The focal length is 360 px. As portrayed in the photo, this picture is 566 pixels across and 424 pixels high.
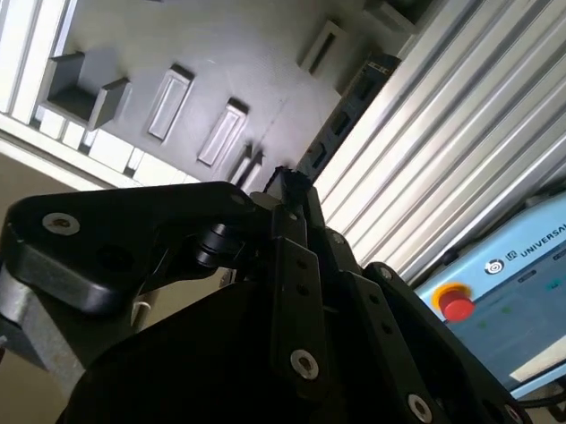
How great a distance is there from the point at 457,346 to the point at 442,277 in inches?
10.44

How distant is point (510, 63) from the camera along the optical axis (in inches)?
10.58

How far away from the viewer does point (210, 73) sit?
0.26m

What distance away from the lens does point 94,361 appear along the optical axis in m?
0.06

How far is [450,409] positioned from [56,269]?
8.8cm

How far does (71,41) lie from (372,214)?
277mm

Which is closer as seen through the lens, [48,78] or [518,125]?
[48,78]

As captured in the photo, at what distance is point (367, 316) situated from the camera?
0.271ft

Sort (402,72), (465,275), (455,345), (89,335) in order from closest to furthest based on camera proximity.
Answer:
1. (89,335)
2. (455,345)
3. (402,72)
4. (465,275)

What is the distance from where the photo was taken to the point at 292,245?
0.10 meters

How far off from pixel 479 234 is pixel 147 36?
33.8cm

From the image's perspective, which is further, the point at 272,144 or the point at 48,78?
the point at 272,144

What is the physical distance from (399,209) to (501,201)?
94mm

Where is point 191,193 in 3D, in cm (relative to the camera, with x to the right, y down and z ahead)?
(-2.6, -0.5, 10.1)

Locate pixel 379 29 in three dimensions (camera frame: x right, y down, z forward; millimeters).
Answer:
(68, -129, 248)

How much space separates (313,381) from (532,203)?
1.082 ft

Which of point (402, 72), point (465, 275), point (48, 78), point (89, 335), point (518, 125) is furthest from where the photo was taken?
point (465, 275)

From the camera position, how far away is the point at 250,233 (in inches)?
4.26

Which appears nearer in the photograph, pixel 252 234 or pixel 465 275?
pixel 252 234

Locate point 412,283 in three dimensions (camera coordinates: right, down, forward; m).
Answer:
(0.137, 0.075, 0.374)

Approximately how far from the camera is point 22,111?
27.7 cm

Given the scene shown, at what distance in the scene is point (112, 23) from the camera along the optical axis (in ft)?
0.79

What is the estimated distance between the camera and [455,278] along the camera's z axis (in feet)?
1.09
